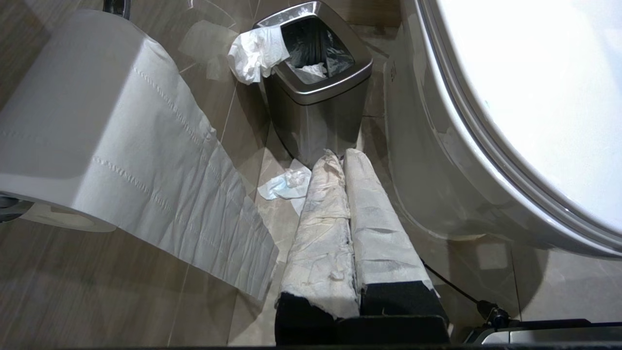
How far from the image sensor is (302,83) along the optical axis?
22.45 inches

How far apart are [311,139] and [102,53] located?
55.6cm

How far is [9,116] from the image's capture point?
12.6cm

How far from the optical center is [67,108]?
0.433 ft

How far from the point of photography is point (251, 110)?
69.1 centimetres

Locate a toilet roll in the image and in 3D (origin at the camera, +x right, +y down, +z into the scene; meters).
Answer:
(96,122), at (-0.095, -0.025, 0.137)

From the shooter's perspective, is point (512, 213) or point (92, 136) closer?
point (92, 136)

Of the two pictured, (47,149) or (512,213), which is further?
(512,213)

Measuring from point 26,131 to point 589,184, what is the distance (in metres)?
0.414

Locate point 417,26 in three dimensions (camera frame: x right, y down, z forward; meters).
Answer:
(0.152, -0.218, 0.452)

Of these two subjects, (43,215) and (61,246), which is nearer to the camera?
(43,215)

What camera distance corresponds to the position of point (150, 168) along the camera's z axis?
168 millimetres

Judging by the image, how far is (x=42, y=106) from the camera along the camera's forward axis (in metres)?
0.129

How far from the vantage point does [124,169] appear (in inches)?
5.85

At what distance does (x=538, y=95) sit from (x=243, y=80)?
17.78 inches

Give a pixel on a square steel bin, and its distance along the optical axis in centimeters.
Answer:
(315,96), 56.0 centimeters

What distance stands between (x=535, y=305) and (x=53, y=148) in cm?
80.3

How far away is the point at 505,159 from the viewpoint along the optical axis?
317mm

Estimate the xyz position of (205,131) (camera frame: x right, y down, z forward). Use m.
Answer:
(-0.078, -0.034, 0.230)
